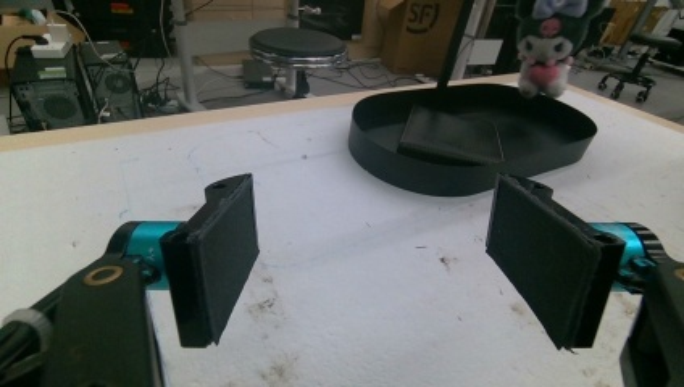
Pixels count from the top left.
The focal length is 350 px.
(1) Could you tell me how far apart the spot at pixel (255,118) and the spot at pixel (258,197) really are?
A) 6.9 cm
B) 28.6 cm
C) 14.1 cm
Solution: C)
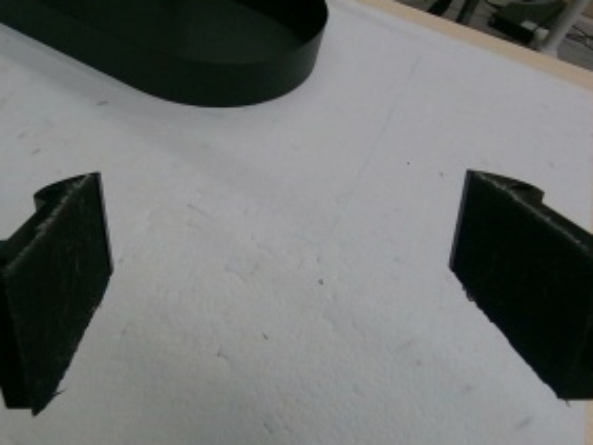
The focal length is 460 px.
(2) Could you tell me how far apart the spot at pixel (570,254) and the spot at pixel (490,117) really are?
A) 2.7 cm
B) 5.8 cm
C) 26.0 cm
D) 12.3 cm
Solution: C)
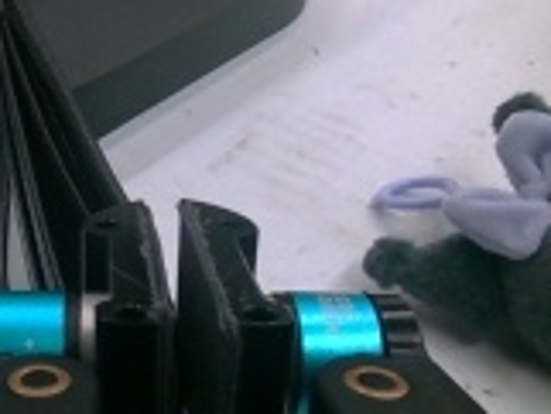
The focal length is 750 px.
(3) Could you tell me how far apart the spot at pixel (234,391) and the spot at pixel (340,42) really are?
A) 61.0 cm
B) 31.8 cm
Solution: B)
